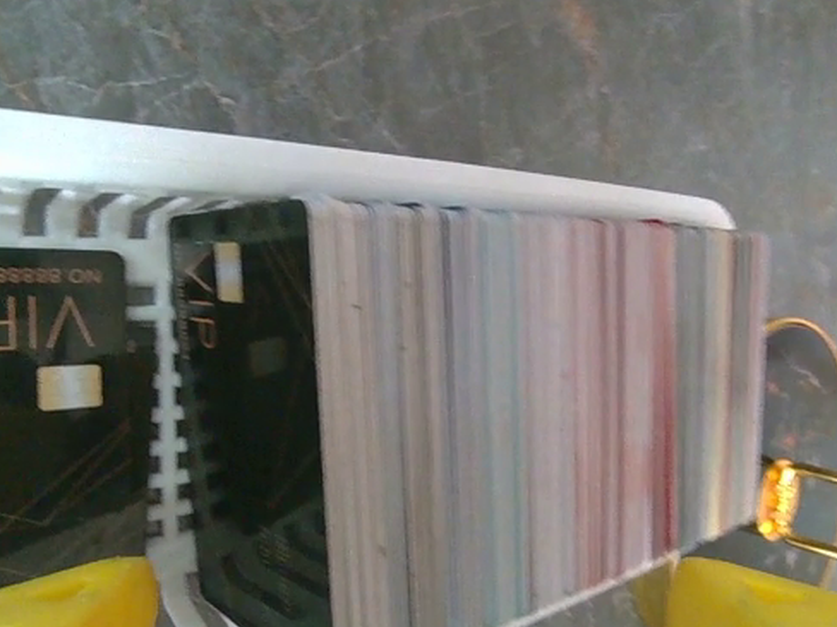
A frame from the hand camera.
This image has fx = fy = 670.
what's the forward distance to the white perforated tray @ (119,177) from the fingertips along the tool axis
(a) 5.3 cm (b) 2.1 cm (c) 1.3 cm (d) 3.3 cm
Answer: (d)
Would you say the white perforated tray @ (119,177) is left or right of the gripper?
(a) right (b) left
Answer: (b)
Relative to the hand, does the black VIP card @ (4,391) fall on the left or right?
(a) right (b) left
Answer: (b)
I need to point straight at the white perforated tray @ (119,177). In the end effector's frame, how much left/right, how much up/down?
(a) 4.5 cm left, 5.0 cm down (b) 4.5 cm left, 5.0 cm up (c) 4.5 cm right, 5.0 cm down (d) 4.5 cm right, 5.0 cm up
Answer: (b)
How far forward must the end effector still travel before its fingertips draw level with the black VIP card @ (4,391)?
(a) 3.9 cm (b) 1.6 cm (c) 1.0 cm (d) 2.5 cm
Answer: (a)
